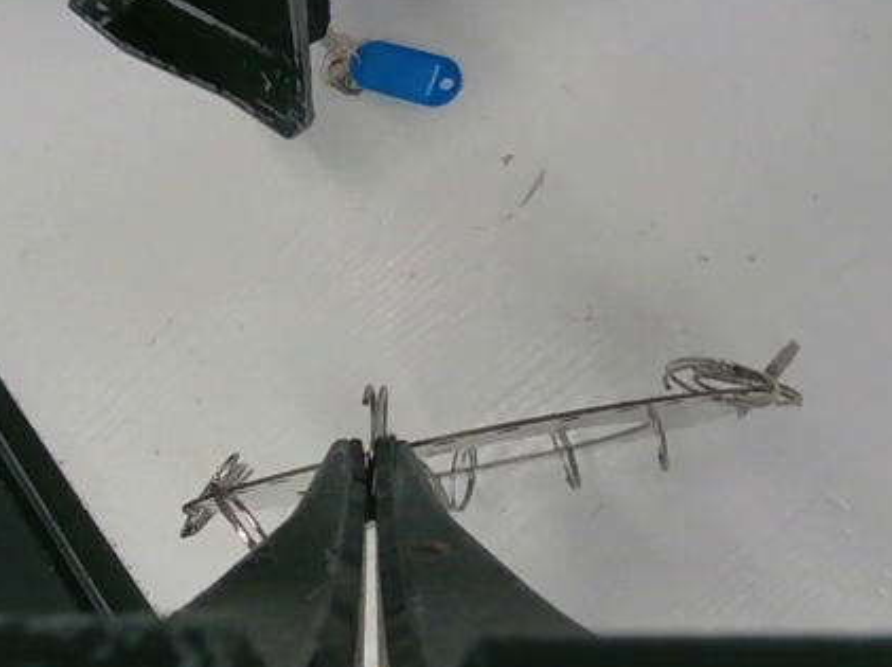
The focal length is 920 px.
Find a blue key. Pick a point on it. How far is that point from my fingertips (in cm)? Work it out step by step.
Where the fingertips would meet: pixel (372, 461), depth ≈ 14.9 cm
Blue key: pixel (401, 73), depth ≈ 37.9 cm
Forward = object depth - fingertip depth = 37.9 - 14.9 = 23.0 cm
Right of the fingertips ≈ 1.0 cm
Down from the fingertips ≈ -13.3 cm
Straight-line distance = √(forward² + right² + down²) = √(23.0² + 1.0² + (-13.3)²) = 26.6 cm
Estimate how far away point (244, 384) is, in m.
0.385
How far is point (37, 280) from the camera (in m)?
0.421
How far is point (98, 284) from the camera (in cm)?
41.1
